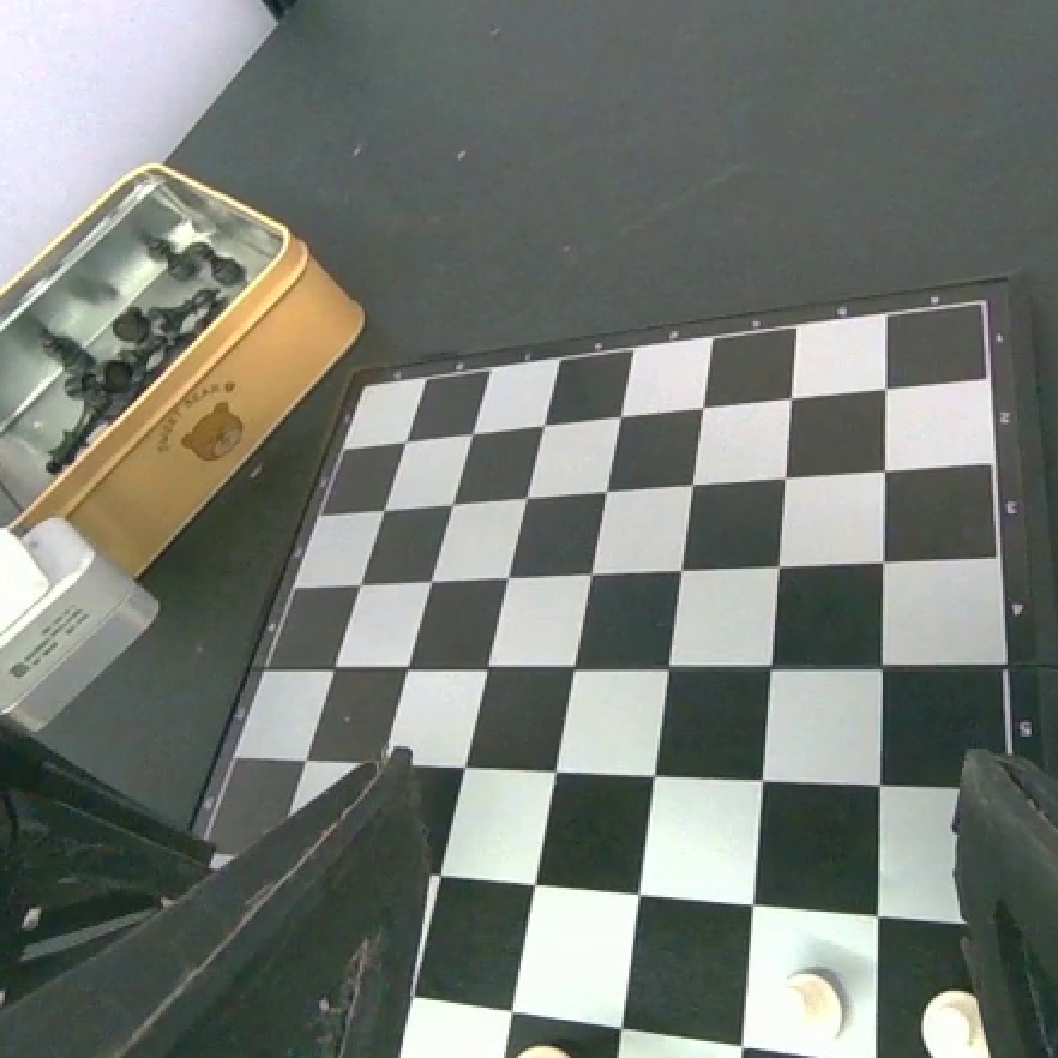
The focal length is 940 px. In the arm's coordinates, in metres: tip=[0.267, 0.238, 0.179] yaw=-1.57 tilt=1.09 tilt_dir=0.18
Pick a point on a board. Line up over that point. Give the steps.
Board: at (684, 596)
Going straight down, the gripper lands at: (906, 990)
Gap right in the image ≈ -0.052 m
Gap up in the image ≈ 0.111 m
Image right, in the arm's axes = (cos(yaw), sin(yaw)) = (cos(-1.57), sin(-1.57)) = (0.001, -1.000)
Image up, in the arm's axes = (-sin(yaw), cos(yaw)) = (1.000, 0.001)
Move = gap right × image right + gap up × image up = -0.052 × (0.001, -1.000) + 0.111 × (1.000, 0.001) = (0.111, 0.052) m
Target = tip + move = (0.267, 0.238) + (0.111, 0.052) = (0.378, 0.290) m
Distance to move = √(0.111² + 0.052²) = 0.123 m
Already lined up (within 0.02 m)? 0.123 ≥ 0.02, so no
